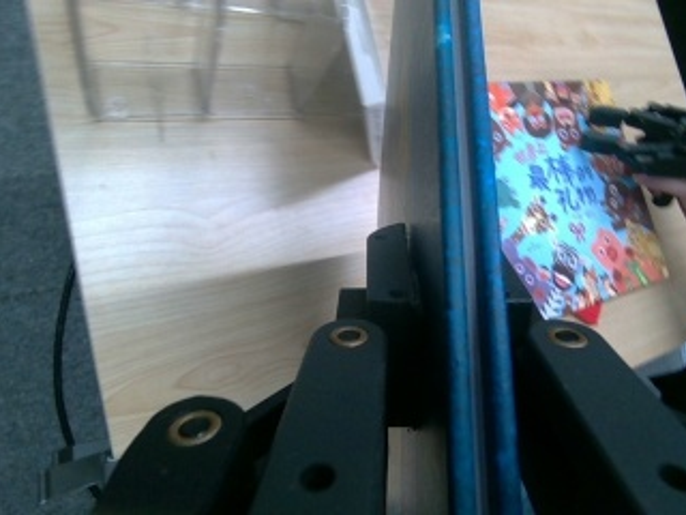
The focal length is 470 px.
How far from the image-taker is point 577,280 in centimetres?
47.7

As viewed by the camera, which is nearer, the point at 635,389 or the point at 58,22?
the point at 635,389

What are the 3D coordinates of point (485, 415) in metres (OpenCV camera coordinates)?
(0.020, 0.022, 0.064)

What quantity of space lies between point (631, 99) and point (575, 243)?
275 mm

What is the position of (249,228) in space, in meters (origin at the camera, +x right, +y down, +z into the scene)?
(-0.075, -0.024, 0.384)

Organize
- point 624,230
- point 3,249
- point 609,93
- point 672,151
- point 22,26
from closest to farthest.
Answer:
point 672,151, point 624,230, point 609,93, point 3,249, point 22,26

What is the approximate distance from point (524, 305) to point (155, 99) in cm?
37.3

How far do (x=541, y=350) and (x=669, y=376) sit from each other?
26.37 inches

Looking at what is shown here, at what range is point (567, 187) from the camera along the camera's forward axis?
1.627 ft

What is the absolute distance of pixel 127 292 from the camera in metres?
0.34

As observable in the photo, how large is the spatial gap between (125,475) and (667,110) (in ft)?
1.88

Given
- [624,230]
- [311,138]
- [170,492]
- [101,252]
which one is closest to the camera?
[170,492]

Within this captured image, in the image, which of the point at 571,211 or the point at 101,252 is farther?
the point at 571,211

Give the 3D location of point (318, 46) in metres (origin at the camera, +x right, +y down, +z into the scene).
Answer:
(-0.019, -0.166, 0.367)

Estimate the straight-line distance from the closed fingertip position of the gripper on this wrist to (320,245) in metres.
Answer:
0.29

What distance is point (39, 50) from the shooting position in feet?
1.16

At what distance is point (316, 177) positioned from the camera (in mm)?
414

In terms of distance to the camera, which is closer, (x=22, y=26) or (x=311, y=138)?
(x=311, y=138)

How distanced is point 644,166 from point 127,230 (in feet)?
1.62

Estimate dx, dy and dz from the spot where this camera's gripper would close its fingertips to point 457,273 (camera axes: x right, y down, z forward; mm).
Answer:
(-2, -4, -41)

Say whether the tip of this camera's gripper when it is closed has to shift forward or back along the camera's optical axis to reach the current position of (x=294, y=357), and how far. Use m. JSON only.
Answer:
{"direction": "forward", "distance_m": 0.266}

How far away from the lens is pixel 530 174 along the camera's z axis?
47.9 centimetres

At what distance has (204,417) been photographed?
63 mm

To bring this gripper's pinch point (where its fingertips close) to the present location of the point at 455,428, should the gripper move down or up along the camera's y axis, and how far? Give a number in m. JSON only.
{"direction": "down", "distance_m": 0.017}

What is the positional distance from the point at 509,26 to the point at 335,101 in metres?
0.27

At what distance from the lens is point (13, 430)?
0.84 m

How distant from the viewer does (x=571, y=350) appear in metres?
0.07
